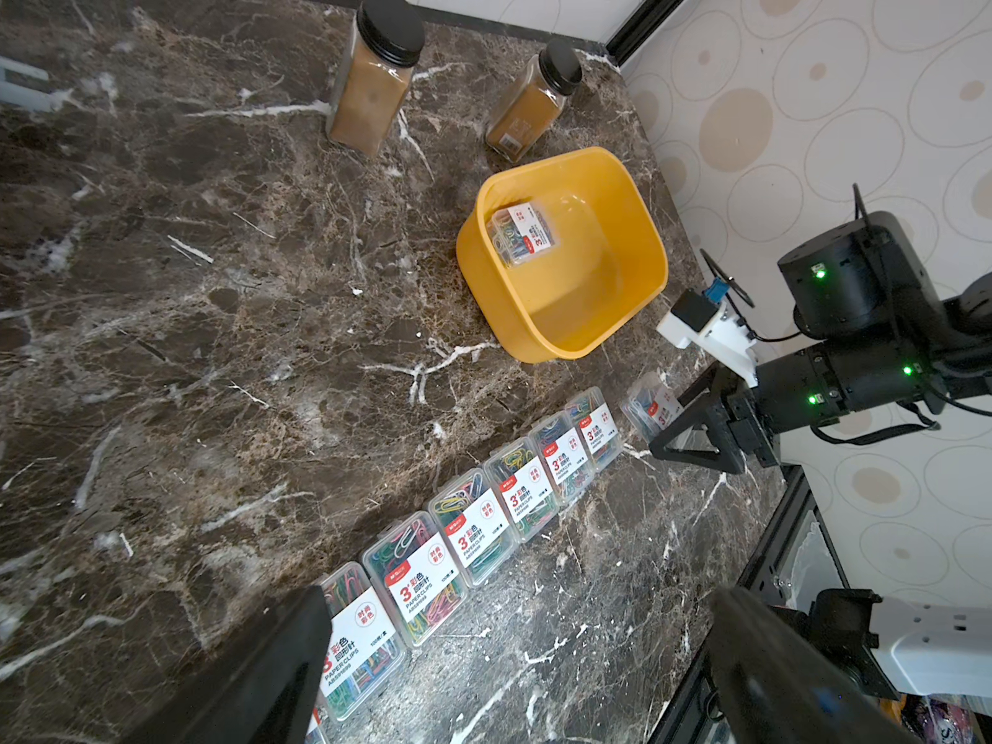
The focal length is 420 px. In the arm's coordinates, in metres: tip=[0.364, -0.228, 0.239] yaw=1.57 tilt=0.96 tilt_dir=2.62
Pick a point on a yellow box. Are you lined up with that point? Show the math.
Yellow box: pixel (553, 303)
Spot straight below the gripper: (317, 551)
Offset right in the picture ≈ 0.201 m
Offset up in the picture ≈ 0.223 m
Picture right, in the arm's axes = (cos(yaw), sin(yaw)) = (cos(1.57), sin(1.57)) = (0.001, 1.000)
Picture up, in the arm's axes = (-sin(yaw), cos(yaw)) = (-1.000, 0.001)
Move = offset right × picture right + offset up × picture up = 0.201 × (0.001, 1.000) + 0.223 × (-1.000, 0.001) = (-0.223, 0.201) m
Goal = tip + move = (0.364, -0.228) + (-0.223, 0.201) = (0.141, -0.027) m
Length of the move = √((-0.223)² + 0.201²) = 0.300 m
Lined up (within 0.02 m)? 0.300 ≥ 0.02, so no
